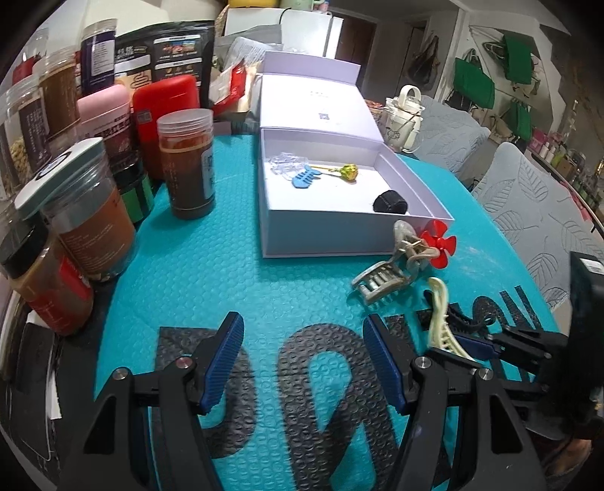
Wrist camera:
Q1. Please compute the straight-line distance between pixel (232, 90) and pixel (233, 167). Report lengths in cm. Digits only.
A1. 18

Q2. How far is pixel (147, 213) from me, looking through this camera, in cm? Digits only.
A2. 24

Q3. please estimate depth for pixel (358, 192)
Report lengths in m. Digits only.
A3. 0.33

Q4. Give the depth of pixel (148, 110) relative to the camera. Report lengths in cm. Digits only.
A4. 21

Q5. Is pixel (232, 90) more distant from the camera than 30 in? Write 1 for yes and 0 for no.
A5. 0

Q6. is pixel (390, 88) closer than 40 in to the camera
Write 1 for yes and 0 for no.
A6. 0

